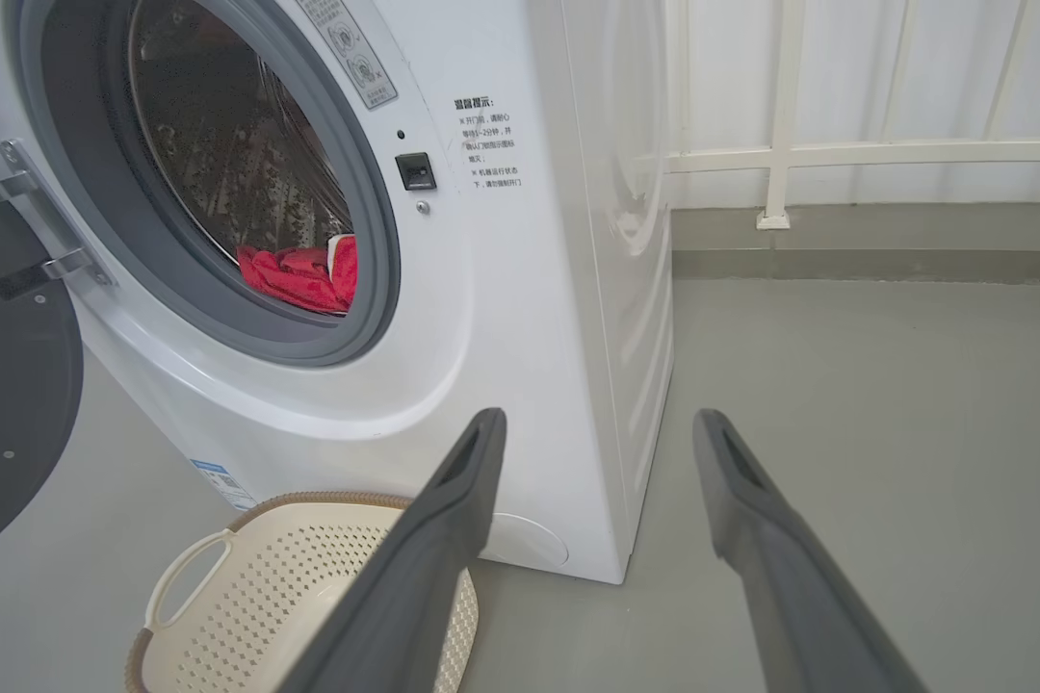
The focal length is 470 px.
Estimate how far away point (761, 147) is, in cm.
93.5
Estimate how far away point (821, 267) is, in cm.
92.0
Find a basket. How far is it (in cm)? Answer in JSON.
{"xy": [226, 646], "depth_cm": 46.5}
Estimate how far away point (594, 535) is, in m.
0.43
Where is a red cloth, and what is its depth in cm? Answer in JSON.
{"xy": [287, 272], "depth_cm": 46.5}
